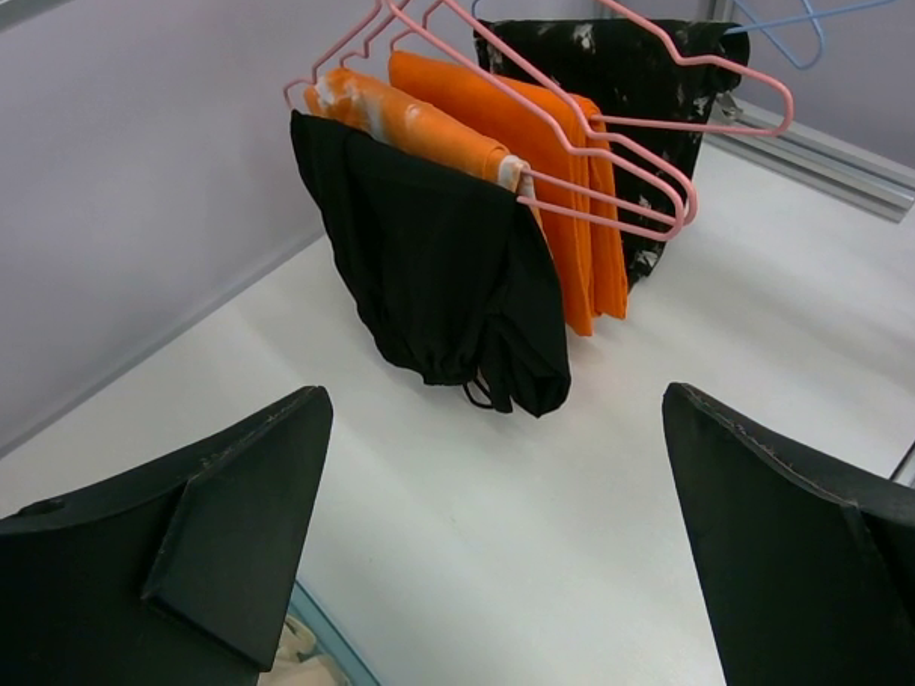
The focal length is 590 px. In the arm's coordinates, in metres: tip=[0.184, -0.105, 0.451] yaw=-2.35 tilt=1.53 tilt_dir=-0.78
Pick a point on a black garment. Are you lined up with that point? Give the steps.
Black garment: at (443, 263)
Spot straight below the gripper: (562, 662)
Error right in the picture: about -0.064 m
Error up in the picture: about 0.232 m
Picture right, in the arm's axes = (cos(yaw), sin(yaw)) = (cos(-2.35), sin(-2.35)) = (-0.703, -0.711)
Picture up, in the arm's axes = (-sin(yaw), cos(yaw)) = (0.711, -0.703)
Move = error right * picture right + error up * picture up = -0.064 * (-0.703, -0.711) + 0.232 * (0.711, -0.703) = (0.210, -0.118) m
New position = tip + move = (0.184, -0.105) + (0.210, -0.118) = (0.394, -0.223) m
Distance to move = sqrt(0.210^2 + (-0.118)^2) = 0.241 m
Lined up (within 0.02 m)? 0.241 >= 0.02, so no
